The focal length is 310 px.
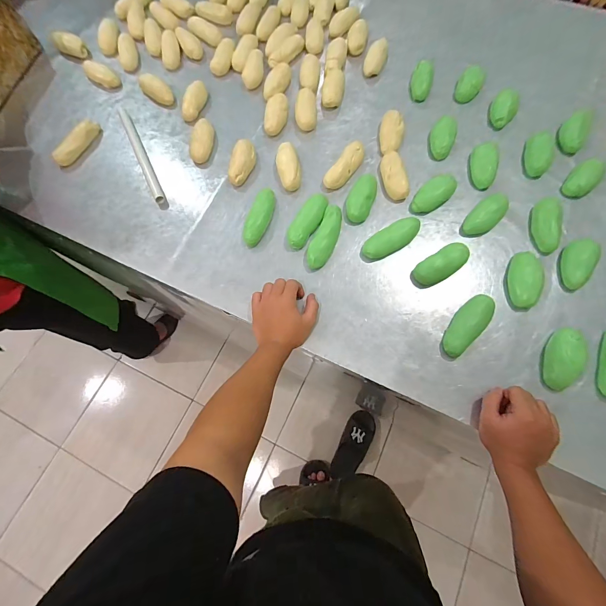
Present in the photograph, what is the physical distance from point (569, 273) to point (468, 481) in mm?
938

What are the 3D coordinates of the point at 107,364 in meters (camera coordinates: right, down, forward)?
(-1.014, 0.320, 1.601)

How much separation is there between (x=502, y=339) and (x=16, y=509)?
177.3cm

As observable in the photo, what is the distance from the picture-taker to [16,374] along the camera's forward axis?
1348 millimetres

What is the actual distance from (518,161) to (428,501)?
1.17 m

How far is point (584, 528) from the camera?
1.14 m

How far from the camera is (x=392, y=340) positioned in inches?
20.30

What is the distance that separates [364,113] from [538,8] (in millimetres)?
556

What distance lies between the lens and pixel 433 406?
0.48m

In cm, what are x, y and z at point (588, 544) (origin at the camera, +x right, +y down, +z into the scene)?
(104.5, 88.4, 112.7)

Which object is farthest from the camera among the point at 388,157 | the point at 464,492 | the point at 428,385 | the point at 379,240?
the point at 464,492

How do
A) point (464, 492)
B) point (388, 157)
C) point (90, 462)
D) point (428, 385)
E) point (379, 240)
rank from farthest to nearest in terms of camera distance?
point (90, 462) → point (464, 492) → point (388, 157) → point (379, 240) → point (428, 385)

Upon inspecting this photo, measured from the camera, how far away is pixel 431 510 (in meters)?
1.16

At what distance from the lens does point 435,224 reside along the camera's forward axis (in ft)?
1.90

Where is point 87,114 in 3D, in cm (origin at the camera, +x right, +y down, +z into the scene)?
(-49.7, -43.3, 71.0)

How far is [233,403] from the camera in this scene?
33.9cm

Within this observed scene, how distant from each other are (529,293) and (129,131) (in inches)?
33.64

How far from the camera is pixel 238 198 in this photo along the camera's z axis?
0.62 m

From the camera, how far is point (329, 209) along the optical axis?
0.57 m

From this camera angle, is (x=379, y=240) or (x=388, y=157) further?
(x=388, y=157)

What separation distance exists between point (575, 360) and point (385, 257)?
1.062 feet

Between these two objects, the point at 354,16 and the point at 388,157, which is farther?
the point at 354,16
